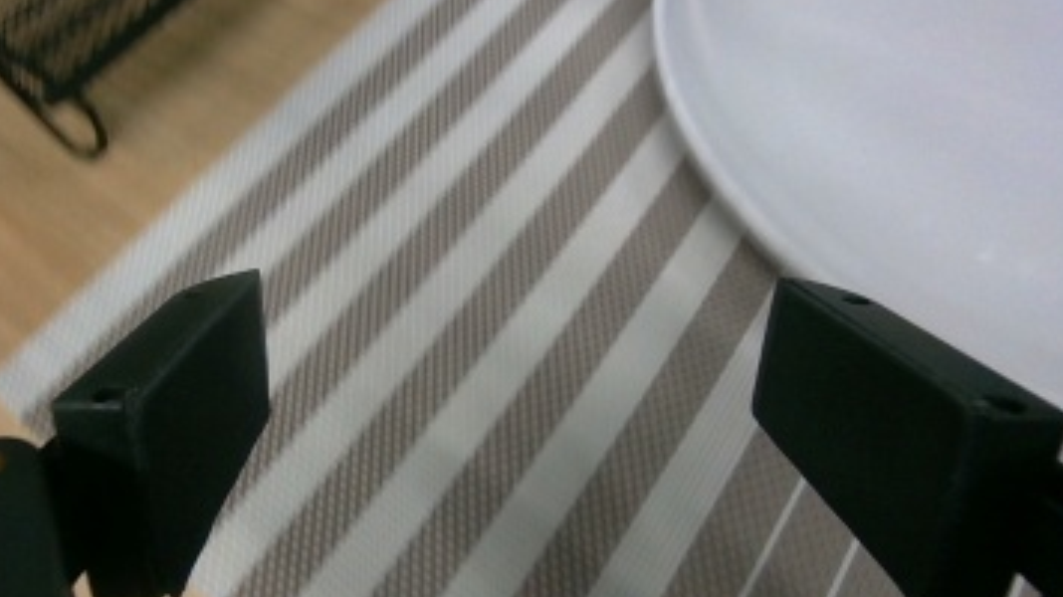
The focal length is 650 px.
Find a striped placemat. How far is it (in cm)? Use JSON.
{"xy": [521, 482], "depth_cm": 13.5}
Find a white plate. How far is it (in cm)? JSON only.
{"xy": [867, 43], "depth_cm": 17.5}
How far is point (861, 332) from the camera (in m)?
0.08
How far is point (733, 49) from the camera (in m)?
0.17
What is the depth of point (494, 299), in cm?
15.5
